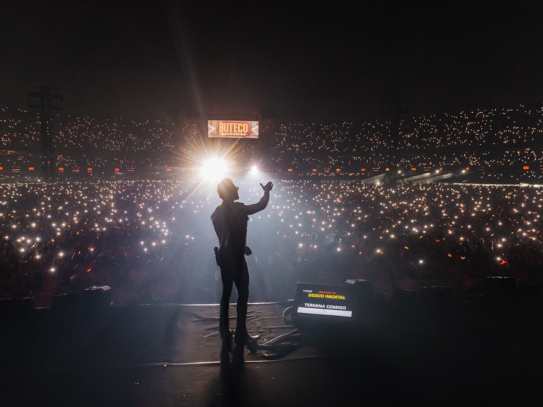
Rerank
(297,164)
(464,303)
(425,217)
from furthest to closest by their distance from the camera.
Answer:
(297,164), (425,217), (464,303)

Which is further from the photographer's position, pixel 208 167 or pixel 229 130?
pixel 208 167

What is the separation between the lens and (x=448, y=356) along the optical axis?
3935mm

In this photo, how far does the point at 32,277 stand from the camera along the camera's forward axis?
7.83 m

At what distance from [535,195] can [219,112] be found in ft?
85.3

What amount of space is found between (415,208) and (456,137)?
144 feet

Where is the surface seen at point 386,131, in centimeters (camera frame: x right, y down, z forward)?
(1390, -872, 4307)

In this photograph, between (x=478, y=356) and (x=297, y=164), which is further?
(x=297, y=164)

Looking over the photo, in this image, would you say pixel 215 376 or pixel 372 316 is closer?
pixel 215 376

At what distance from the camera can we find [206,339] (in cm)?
447

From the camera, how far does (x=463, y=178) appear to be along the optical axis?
4692cm

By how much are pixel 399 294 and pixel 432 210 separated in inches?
631

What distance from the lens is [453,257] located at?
10.4 meters

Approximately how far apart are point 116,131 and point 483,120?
190ft

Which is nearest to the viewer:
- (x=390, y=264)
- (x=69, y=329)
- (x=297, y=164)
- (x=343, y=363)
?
(x=343, y=363)

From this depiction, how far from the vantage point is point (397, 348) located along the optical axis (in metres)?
4.19

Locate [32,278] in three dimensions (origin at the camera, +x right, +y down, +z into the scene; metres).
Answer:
(-5.22, 1.64, 7.82)

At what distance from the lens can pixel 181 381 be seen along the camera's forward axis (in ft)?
11.1

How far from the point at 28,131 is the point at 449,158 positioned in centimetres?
6479

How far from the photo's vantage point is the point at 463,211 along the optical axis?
19830 mm

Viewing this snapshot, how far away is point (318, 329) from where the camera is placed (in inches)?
191

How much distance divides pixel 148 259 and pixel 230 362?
7.78 m

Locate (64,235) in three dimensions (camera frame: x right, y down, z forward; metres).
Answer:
(-6.46, 0.98, 11.14)
